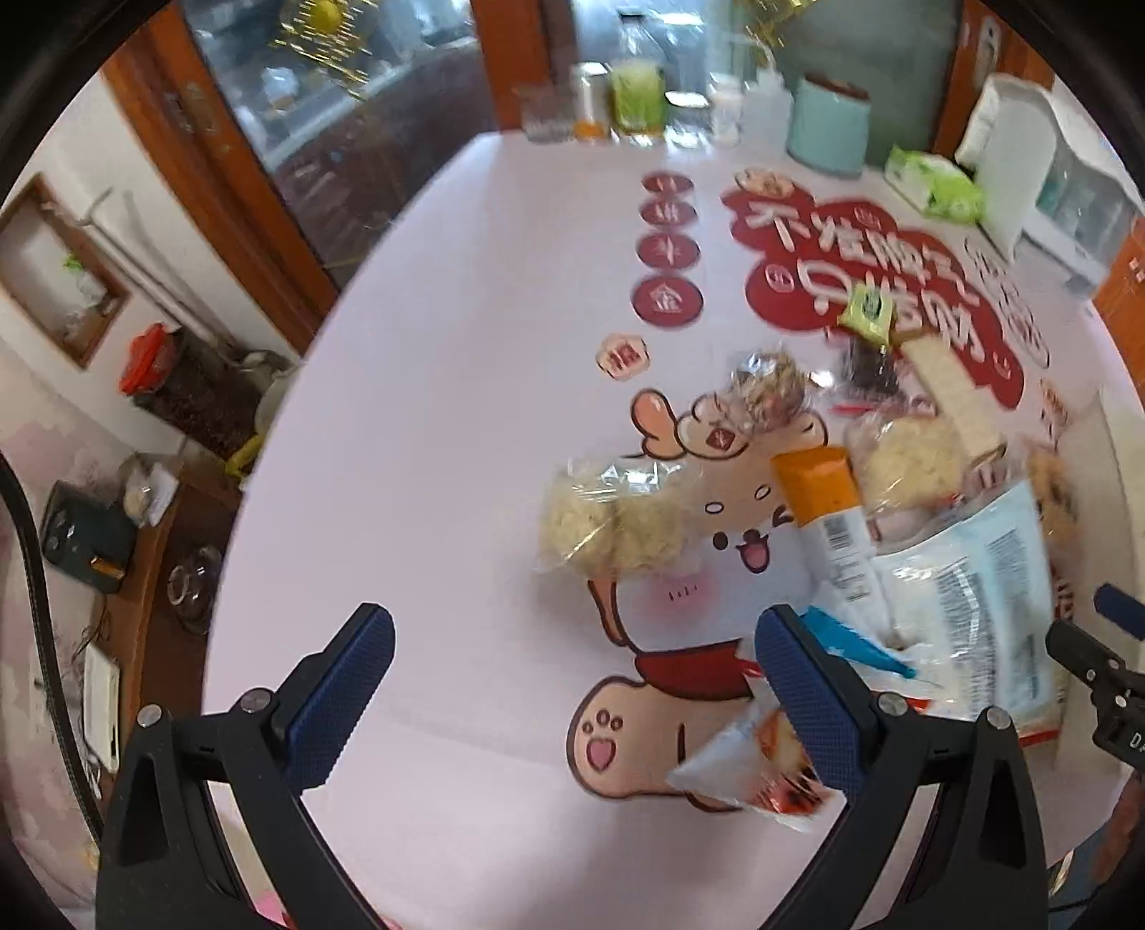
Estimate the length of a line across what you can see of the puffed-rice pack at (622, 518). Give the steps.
True size: about 7.4 cm
Opposite edges: (539, 518), (693, 518)
Apparent size = 693 - 539 = 154 px
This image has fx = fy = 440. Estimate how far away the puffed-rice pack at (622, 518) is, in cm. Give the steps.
Distance = focal length * true size / apparent size = 440 * 7.4 / 154 = 21.1 cm
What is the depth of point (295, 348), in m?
1.018
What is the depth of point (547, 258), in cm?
33.1
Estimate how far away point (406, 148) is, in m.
0.976
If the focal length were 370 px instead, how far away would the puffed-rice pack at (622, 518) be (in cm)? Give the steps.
Distance = focal length * true size / apparent size = 370 * 7.4 / 154 = 17.8 cm
